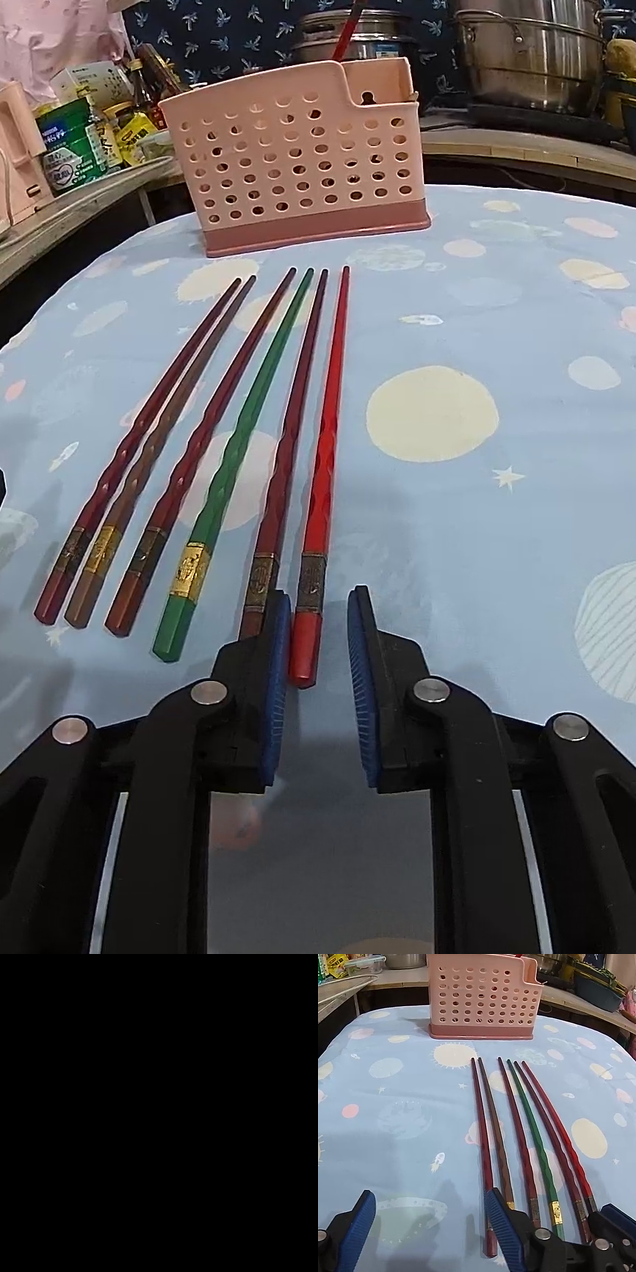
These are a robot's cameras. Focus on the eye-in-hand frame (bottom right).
Between point (529,1075) and point (470,1162), the one more in the foreground is point (470,1162).
The distance from the camera to the pink perforated utensil holder at (480,998) is 297mm.
In this photo, of point (403,1031) and point (495,988), the more distant one is point (403,1031).
Measured point to point, the pink perforated utensil holder at (480,998) and point (470,1162) are 244mm apart.
Point (457,978) sits 268mm from the camera.
